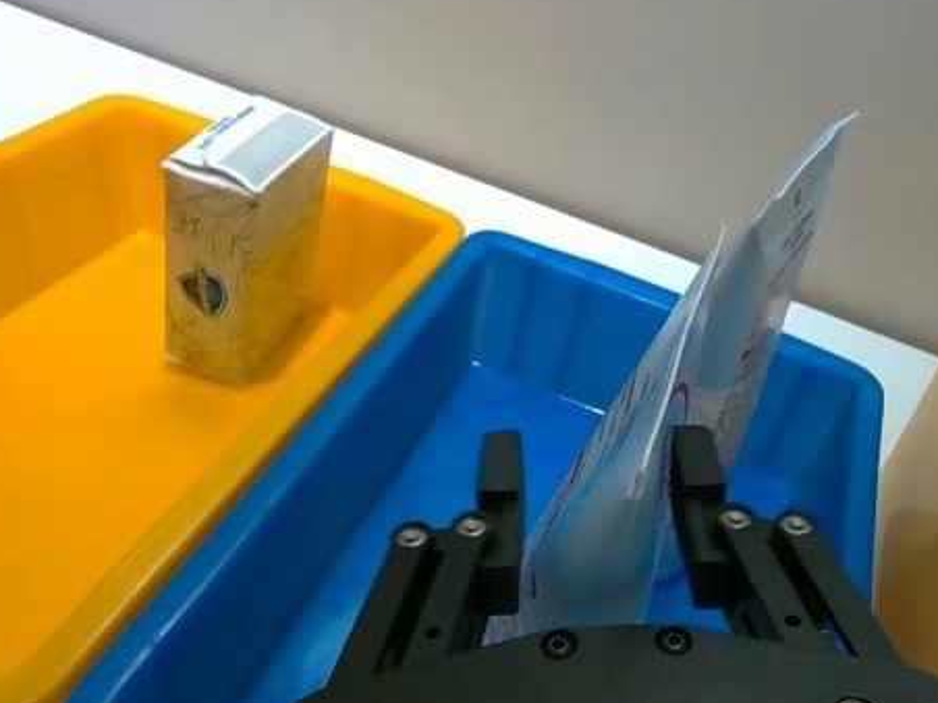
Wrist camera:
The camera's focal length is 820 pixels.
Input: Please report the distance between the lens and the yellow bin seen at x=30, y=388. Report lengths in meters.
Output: Approx. 0.308 m
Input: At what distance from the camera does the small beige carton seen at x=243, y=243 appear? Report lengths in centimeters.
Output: Approx. 27.6 cm
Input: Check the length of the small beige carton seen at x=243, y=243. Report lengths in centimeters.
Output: Approx. 11.3 cm
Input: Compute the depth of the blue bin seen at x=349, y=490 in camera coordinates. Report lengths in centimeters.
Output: Approx. 27.3 cm
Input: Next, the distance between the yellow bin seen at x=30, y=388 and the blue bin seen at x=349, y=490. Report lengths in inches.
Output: Approx. 5.5 in
